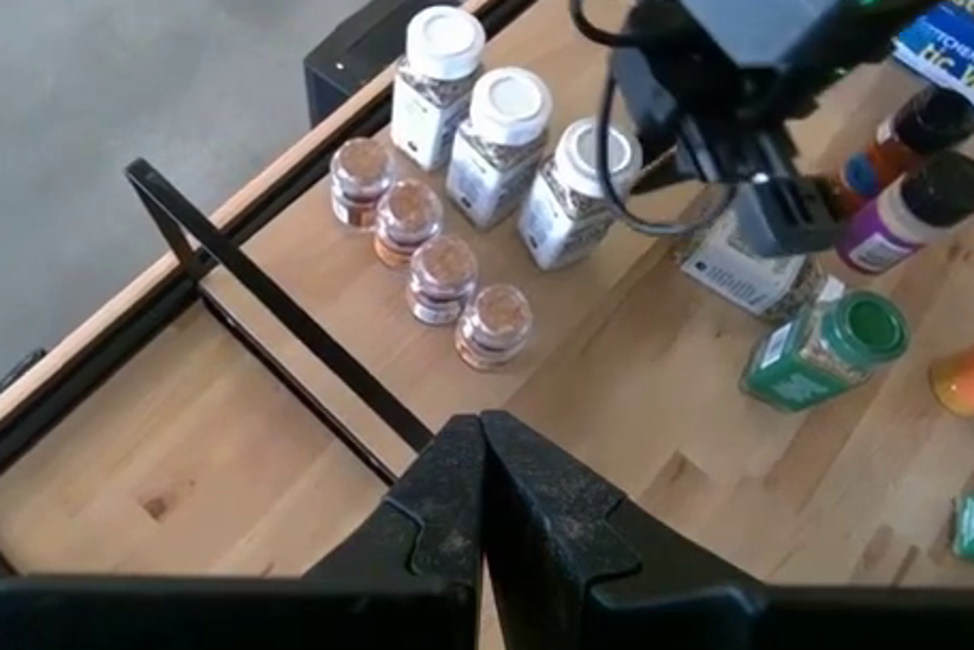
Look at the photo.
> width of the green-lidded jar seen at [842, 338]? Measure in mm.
52 mm
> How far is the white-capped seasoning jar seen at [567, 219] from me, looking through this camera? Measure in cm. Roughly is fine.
39 cm
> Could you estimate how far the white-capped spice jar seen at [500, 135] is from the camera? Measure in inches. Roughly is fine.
15 in
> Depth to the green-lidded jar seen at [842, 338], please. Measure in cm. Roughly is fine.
39 cm
